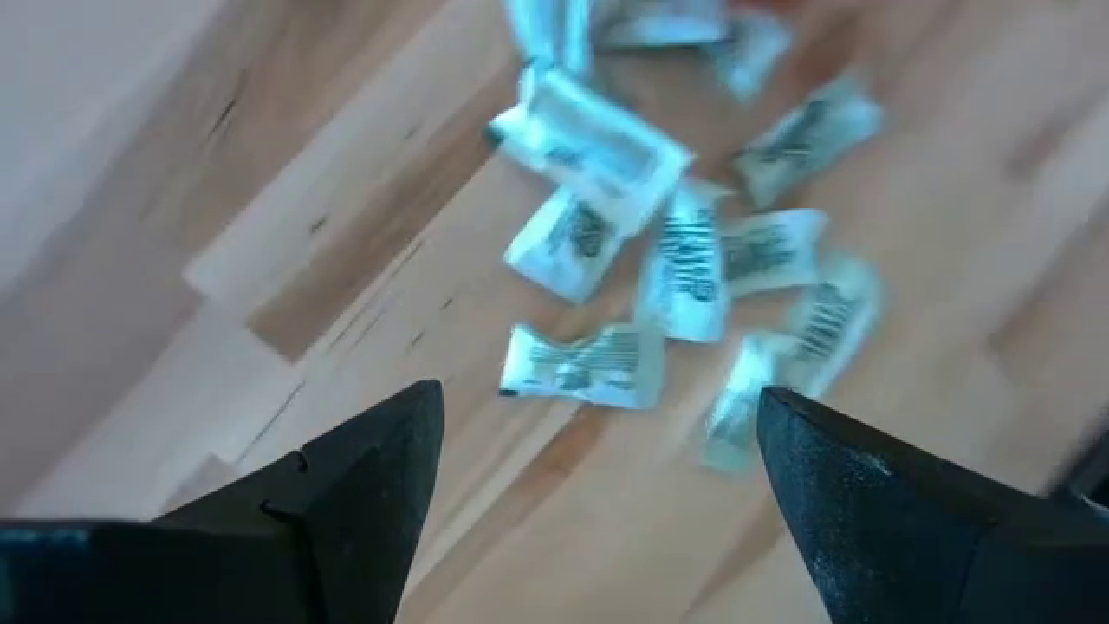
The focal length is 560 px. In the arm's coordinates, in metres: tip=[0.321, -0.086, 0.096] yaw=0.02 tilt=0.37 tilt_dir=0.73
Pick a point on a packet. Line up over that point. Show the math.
Packet: pixel (607, 370)
Going straight down, the gripper lands at: (512, 341)
Error right in the image ~ 0.035 m
Error up in the image ~ -0.012 m
Image right, in the arm's axes = (cos(yaw), sin(yaw)) = (cos(0.02), sin(0.02)) = (1.000, 0.020)
Image up, in the arm's axes = (-sin(yaw), cos(yaw)) = (-0.020, 1.000)
Move = error right * image right + error up * image up = 0.035 * (1.000, 0.020) + (-0.012) * (-0.020, 1.000) = (0.035, -0.011) m
Goal = tip + move = (0.321, -0.086) + (0.035, -0.011) = (0.356, -0.097) m
Length of the move = sqrt(0.035**2 + (-0.011)**2) = 0.037 m
Lined up before the move (within 0.02 m)? 0.037 >= 0.02, so no
